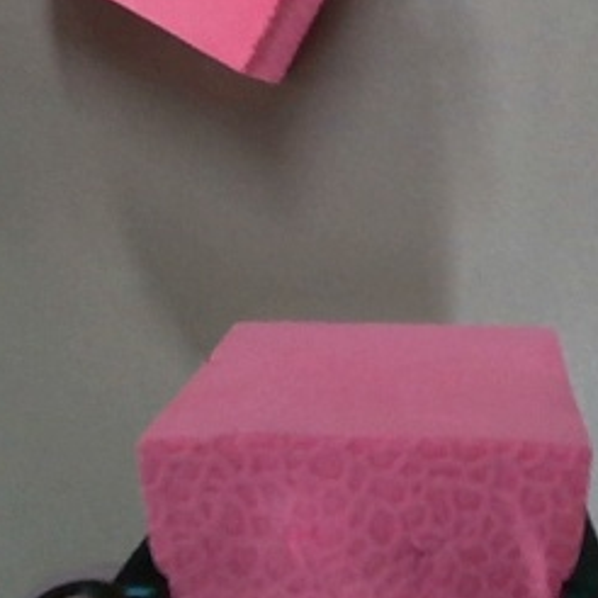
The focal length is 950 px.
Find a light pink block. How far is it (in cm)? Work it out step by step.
Position in the image: (365, 492)
Opposite edges: (154, 548), (577, 548)
Size in the image = 577 − 154 = 423 px
True size ≈ 5.6 cm
Depth = focal length × true size / size in the image = 950 × 5.6 / 423 = 12.6 cm
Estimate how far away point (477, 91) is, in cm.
22.9
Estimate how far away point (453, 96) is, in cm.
22.9
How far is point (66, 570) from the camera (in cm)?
23.7
